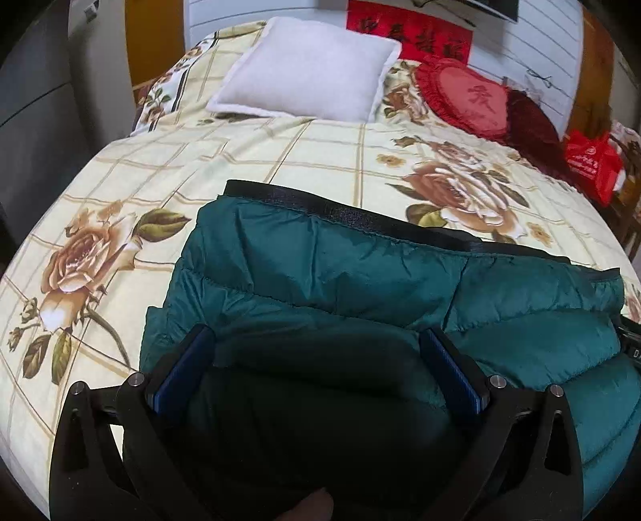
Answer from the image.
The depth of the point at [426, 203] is 26.2cm.
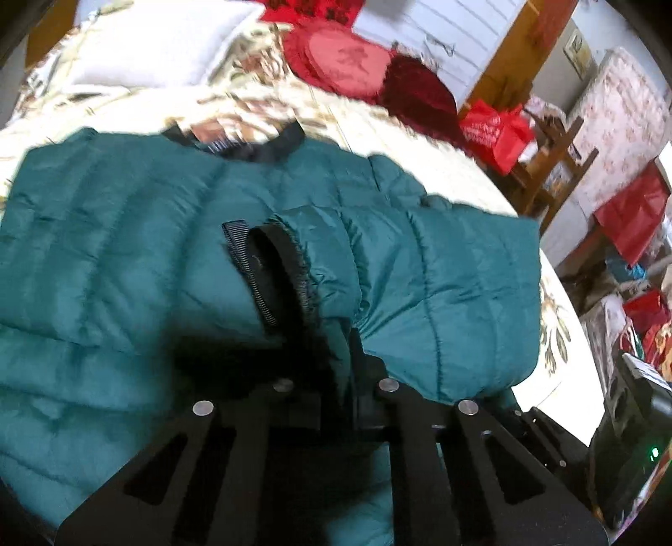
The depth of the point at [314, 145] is 27.6cm.
